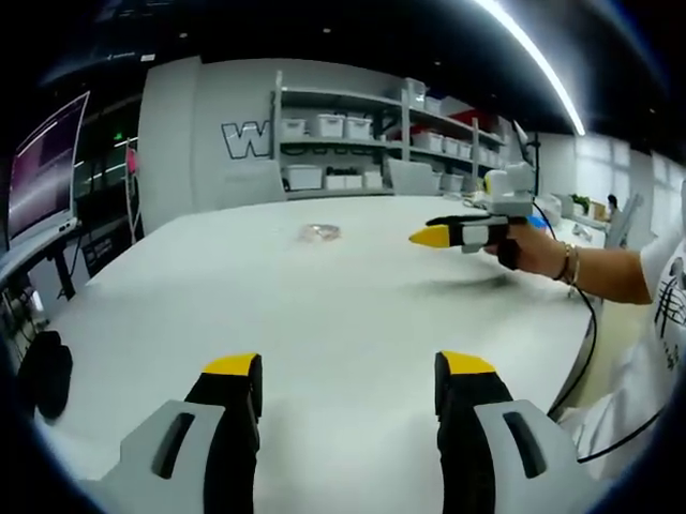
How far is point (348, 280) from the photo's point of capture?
0.29 metres

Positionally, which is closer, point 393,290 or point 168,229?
point 393,290

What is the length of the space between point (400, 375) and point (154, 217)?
10.268 feet

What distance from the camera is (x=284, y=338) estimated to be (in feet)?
0.61

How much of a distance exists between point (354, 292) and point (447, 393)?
0.19 metres

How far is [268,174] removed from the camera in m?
1.42

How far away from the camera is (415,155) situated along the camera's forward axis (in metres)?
3.28

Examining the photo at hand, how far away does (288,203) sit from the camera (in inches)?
41.09

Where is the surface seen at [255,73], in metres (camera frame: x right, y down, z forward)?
(-1.299, -2.611, 2.228)

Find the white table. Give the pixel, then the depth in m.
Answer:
(322, 321), 0.211 m

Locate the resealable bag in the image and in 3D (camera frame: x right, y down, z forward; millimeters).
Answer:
[318, 231], at (-56, -51, 444)

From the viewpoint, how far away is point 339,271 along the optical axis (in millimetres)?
320

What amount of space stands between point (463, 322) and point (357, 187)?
116.45 inches

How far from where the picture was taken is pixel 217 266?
33.3 cm

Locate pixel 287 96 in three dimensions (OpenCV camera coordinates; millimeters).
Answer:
(-696, -1879, 2108)

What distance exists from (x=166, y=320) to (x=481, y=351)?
0.32m

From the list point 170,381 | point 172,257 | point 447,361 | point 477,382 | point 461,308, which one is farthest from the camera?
point 172,257

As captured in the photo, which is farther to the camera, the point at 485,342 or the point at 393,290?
the point at 393,290

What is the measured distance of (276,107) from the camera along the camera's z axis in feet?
6.45
